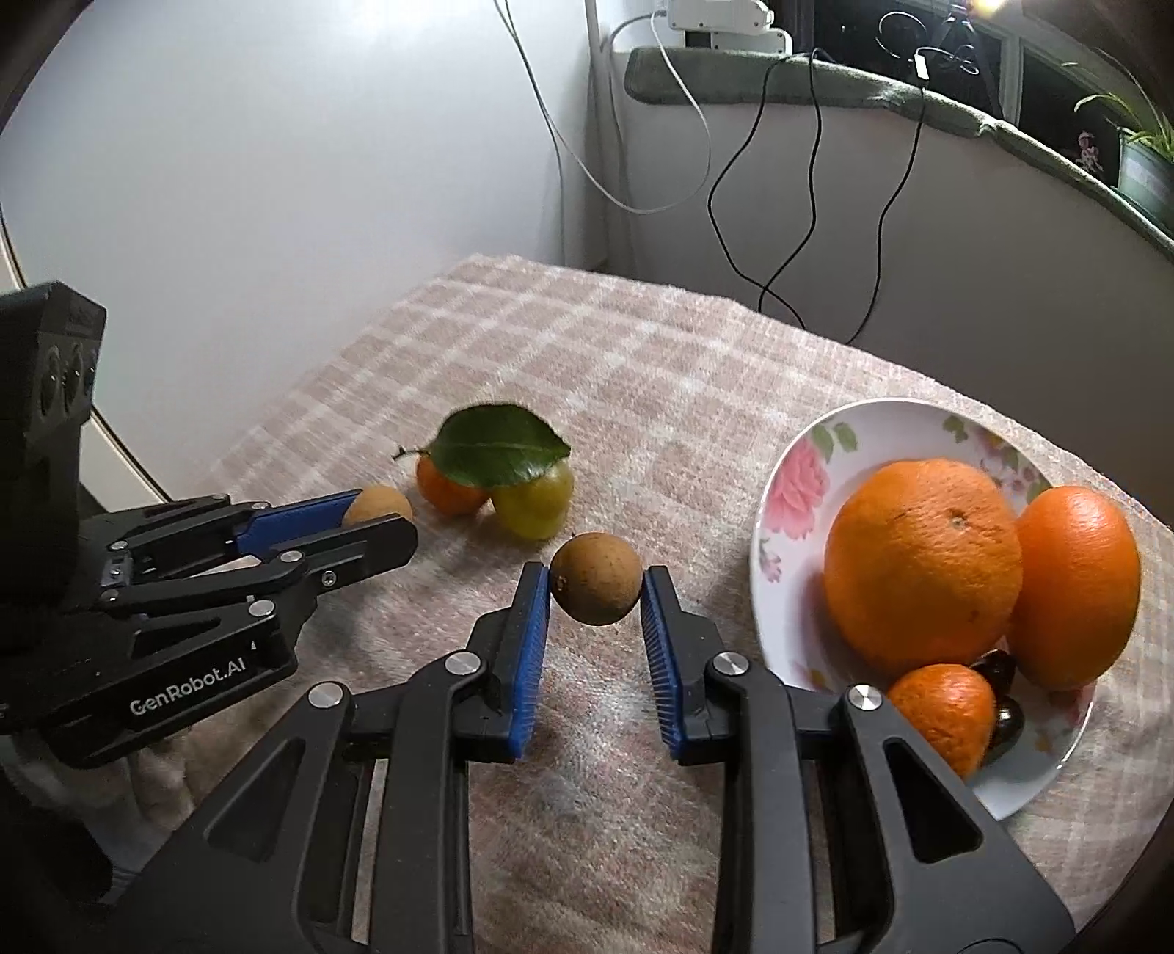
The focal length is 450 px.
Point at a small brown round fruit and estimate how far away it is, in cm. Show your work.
Location: (596, 571)
Opposite edges: (596, 532), (596, 624)
Apparent size = 624 - 532 = 92 px
Actual size ~ 2.4 cm
Depth = focal length * actual size / apparent size = 450 * 2.4 / 92 = 11.7 cm
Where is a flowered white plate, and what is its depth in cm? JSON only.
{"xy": [845, 445], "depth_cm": 16.6}
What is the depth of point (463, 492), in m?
0.179
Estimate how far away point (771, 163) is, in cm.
39.0
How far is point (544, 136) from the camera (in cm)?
41.5
